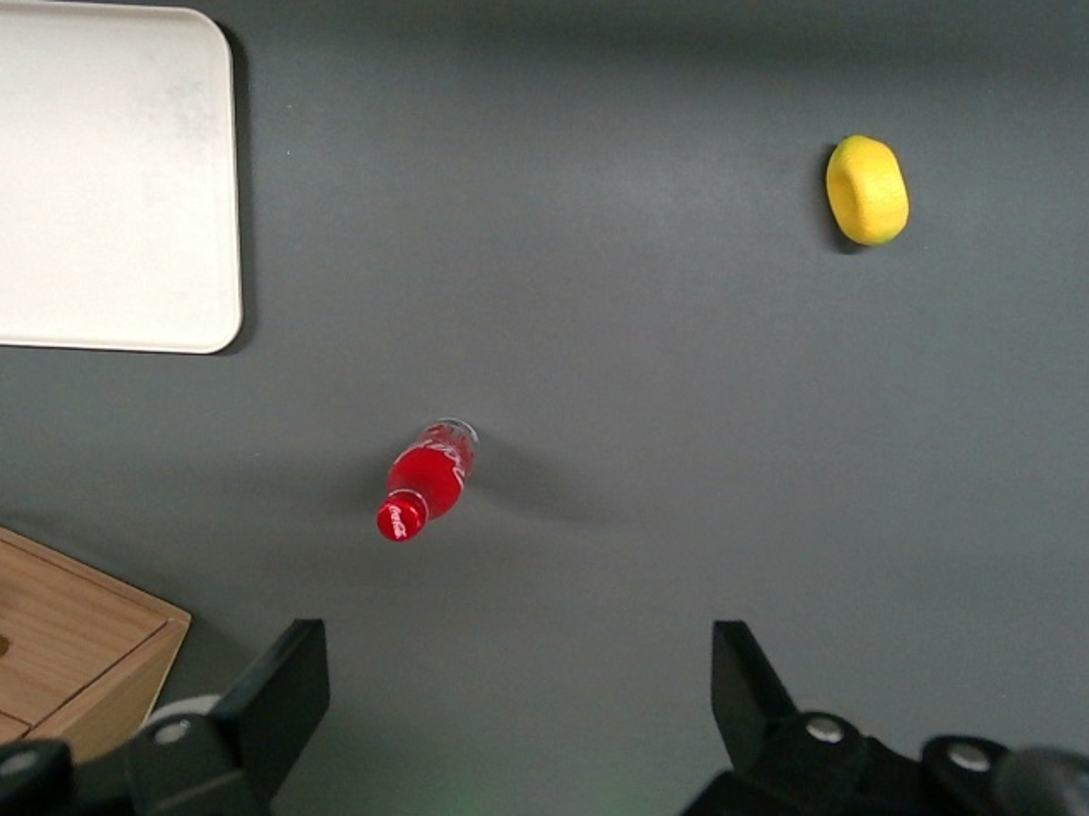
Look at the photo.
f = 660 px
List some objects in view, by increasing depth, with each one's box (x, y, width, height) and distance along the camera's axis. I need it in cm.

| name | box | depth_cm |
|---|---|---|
| red soda bottle | [378, 418, 100, 124] | 43.9 |
| yellow lemon | [825, 134, 84, 111] | 48.0 |
| wooden box | [0, 529, 191, 233] | 51.5 |
| white tray | [0, 2, 242, 352] | 53.5 |

